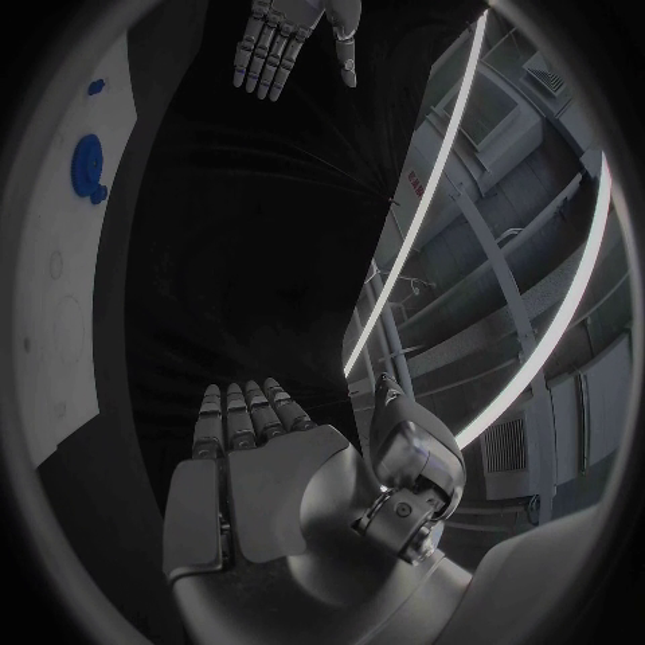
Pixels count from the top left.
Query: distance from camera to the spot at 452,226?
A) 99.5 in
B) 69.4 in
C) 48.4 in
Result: B)
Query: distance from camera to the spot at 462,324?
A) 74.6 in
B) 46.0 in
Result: A)
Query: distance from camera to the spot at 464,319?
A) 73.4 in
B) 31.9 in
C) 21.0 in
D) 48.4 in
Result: A)
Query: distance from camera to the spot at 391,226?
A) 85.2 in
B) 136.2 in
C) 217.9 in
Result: A)
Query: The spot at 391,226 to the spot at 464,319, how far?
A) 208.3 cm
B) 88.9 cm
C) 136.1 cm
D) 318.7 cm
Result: C)
